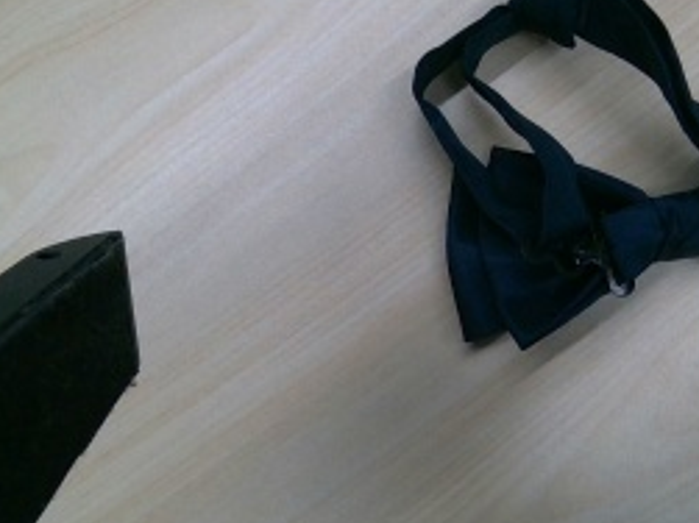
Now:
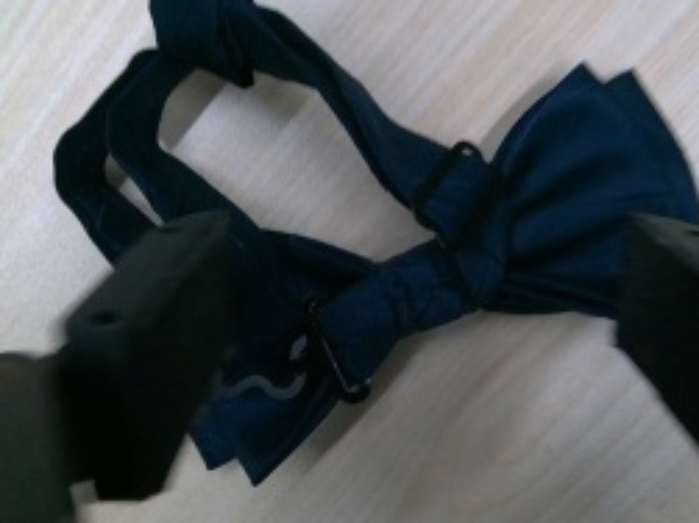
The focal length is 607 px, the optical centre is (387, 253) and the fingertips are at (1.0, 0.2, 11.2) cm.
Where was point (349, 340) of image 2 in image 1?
[625, 245]
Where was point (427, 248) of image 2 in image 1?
out of view
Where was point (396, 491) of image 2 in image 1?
[612, 397]
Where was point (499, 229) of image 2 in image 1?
out of view
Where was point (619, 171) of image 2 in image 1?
out of view
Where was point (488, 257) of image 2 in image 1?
out of view
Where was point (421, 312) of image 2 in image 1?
[684, 239]
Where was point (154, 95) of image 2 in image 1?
[485, 45]
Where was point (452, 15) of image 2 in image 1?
out of view
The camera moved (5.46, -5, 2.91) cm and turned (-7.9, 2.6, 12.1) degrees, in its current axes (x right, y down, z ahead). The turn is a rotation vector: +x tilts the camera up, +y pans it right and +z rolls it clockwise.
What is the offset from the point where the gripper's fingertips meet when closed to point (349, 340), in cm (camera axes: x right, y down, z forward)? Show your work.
Match in image 1: (625, 245)
Lens distortion: small
Corrected for the turn = (625, 245) rotated by (7.9, -2.6, -12.1) degrees = (582, 115)
Parallax in x = 582 − 349 = 233 px
Pixels from centre = 582 − 387 = 195 px
Depth = (focal length × move right − pixels from centre × move ahead) / parallax = (607 × 5.46 − 195 × 2.91) / 233 = (3314.22 − 567.45) / 233 = 2746.77 / 233 = 11.8 cm
Right of the camera = (x − centre x) × depth / focal length = (349 − 387) × 11.8 / 607 = -0.7 cm
Down from the camera = (y − centre y) × depth / focal length = (340 − 253) × 11.8 / 607 = 1.7 cm
From the fingertips = (right, down, depth) − fingertips = (-0.7, 1.7, 11.8) − (1.0, 0.2, 11.2) = (-1.7, 1.5, 0.6) cm
Between the fingers? maybe
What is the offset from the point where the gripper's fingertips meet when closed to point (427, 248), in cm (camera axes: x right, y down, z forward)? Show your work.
Match in image 1: out of view, so can't triangulate
Depth by eye ≈ 12.1 cm
Right of the camera = (x − centre x) × depth / focal length = (427 − 387) × 12.1 / 607 = 0.8 cm
Down from the camera = (y − centre y) × depth / focal length = (248 − 253) × 12.1 / 607 = -0.1 cm
From the fingertips = (right, down, depth) − fingertips = (0.8, -0.1, 12.1) − (1.0, 0.2, 11.2) = (-0.2, -0.3, 0.9) cm
Between the fingers? maybe
